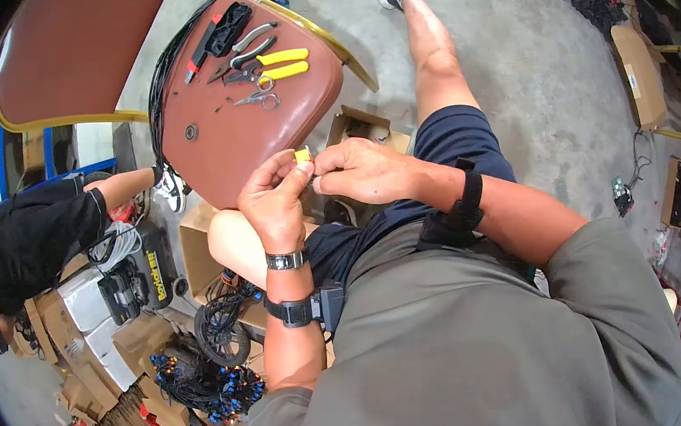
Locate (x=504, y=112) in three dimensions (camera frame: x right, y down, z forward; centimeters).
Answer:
(54.2, -34.2, 68.8)

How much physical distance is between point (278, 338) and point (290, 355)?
28 millimetres

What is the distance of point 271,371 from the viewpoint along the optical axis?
0.311m

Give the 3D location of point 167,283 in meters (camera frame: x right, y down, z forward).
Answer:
(-0.975, 0.381, 1.181)

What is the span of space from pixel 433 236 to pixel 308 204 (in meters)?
0.692

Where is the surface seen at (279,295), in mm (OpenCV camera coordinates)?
(-76, 102, 304)

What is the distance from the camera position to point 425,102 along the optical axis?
477 millimetres

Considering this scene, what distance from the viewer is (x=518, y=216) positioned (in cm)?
22.8

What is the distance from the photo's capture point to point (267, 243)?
0.296m

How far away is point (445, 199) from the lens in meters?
0.259

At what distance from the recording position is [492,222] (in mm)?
247

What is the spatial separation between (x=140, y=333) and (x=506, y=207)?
2.011m

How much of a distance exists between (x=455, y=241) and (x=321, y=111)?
28.3cm

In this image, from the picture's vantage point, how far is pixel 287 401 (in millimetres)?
254

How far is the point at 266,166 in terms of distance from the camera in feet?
0.971

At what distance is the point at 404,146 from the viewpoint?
67.7 cm

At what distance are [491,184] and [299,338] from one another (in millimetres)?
294
